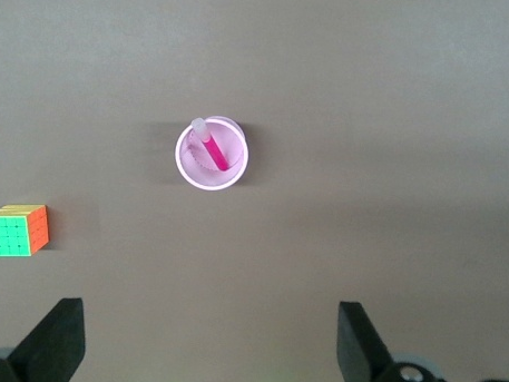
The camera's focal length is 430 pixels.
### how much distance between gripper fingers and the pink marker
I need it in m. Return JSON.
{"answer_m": 0.387}

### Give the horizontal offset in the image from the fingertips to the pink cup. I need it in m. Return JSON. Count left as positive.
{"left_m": 0.045}

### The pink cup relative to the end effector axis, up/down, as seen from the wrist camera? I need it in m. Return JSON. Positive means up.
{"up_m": 0.015}

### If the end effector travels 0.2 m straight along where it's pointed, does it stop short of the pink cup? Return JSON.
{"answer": true}

